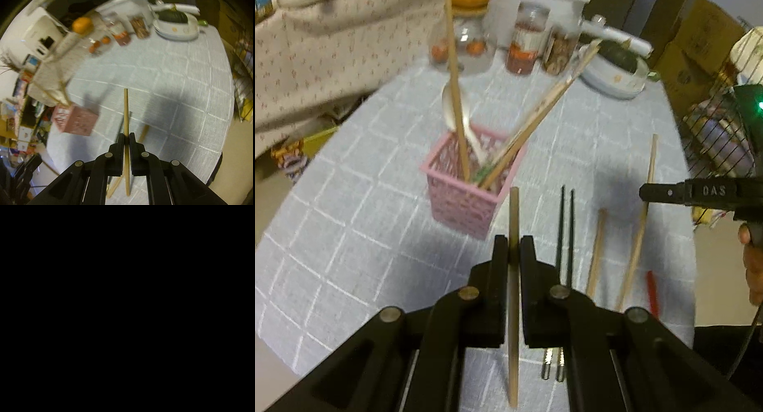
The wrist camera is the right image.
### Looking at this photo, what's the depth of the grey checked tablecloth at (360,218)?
0.268 metres.

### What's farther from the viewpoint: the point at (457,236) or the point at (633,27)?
The point at (633,27).

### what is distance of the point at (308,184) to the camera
0.268 metres.

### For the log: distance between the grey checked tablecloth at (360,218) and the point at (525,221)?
0.203 metres.

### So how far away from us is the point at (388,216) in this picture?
0.278 metres.

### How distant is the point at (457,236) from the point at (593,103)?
0.376 metres.

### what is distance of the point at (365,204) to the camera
0.277 metres.

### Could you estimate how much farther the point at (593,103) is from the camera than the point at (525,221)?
0.149 metres.

